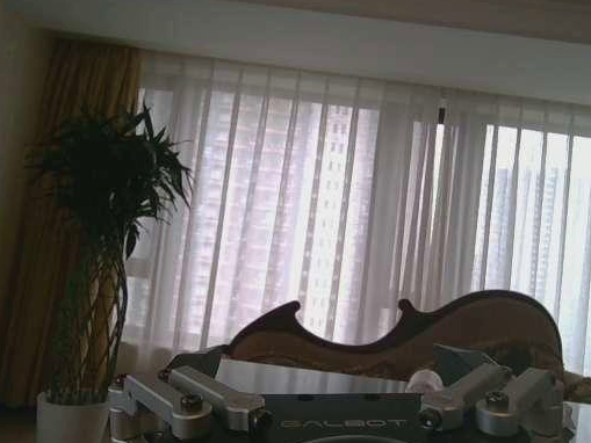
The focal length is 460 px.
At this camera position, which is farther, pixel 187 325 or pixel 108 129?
pixel 187 325

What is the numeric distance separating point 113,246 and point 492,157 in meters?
2.34

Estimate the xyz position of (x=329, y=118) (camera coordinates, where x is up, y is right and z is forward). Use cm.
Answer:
(65.4, 22.0, 297.0)

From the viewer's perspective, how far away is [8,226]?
8.745ft

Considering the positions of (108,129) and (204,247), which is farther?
(204,247)

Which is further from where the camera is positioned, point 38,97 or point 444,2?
point 38,97

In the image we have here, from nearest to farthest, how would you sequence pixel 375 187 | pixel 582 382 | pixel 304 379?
pixel 304 379 < pixel 582 382 < pixel 375 187

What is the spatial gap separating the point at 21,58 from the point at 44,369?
1.75 meters

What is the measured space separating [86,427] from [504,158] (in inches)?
110.42

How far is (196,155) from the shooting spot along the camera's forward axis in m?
2.95

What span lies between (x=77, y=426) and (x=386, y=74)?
245.1cm

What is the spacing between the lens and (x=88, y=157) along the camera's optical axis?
2074 millimetres

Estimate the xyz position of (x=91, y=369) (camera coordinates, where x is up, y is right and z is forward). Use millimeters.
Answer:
(-739, -1017, 2259)

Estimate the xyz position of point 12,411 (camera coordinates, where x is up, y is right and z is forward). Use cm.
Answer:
(-111.8, -166.6, 265.2)

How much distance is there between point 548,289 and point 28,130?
3.31m

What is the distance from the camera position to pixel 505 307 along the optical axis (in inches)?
86.43

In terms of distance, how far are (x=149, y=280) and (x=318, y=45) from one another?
67.49 inches

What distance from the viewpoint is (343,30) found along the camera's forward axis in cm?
228.9

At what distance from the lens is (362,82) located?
9.821 ft

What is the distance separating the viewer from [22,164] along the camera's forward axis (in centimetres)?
272.2

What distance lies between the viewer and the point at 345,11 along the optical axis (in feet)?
6.99

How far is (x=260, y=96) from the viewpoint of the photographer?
299.0 centimetres

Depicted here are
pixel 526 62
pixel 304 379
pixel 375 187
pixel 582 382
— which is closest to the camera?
pixel 304 379
